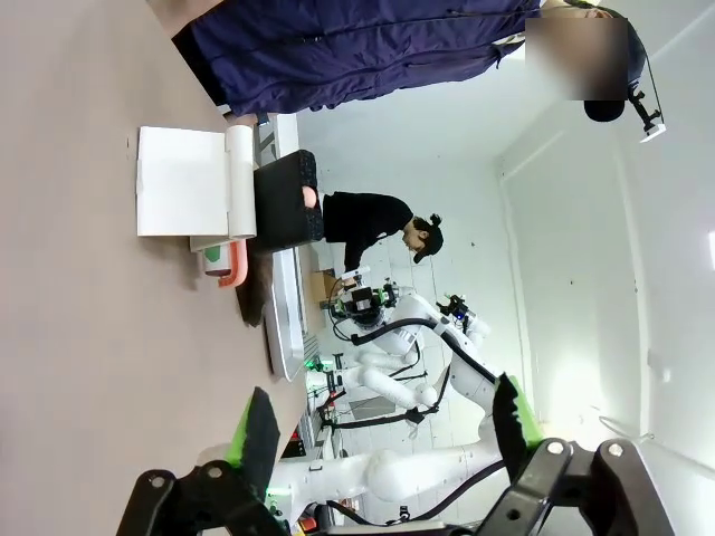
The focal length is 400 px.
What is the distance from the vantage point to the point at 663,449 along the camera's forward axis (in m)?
1.857

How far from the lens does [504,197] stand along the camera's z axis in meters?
4.201

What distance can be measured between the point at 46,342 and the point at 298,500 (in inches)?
35.28

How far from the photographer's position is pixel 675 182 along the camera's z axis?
165.4cm

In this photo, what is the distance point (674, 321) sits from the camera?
5.900ft

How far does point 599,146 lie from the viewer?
2.306 metres

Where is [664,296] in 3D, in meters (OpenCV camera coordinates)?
(1.713, 0.042, 1.876)

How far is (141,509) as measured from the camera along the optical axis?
75 millimetres

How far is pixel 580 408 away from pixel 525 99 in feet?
8.609

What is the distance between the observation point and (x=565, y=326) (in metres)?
3.129

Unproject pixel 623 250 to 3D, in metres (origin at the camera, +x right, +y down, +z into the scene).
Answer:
(1.669, -0.249, 2.234)

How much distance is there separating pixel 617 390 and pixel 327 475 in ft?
7.748

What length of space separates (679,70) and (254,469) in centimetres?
239.1

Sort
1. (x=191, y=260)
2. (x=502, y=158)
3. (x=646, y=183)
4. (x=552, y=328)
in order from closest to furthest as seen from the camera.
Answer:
(x=191, y=260) → (x=646, y=183) → (x=552, y=328) → (x=502, y=158)

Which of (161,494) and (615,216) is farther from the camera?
(615,216)

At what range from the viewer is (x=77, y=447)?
189 millimetres

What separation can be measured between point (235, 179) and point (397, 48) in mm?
452

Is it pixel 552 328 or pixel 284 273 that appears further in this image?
pixel 552 328

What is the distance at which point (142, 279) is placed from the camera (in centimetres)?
30.7

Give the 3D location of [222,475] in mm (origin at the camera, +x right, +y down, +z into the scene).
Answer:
(-36, 47, 91)

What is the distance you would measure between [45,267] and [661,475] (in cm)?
287.4

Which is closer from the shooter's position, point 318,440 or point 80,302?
point 80,302

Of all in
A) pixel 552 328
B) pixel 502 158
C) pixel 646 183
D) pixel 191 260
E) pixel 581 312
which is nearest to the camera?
pixel 191 260
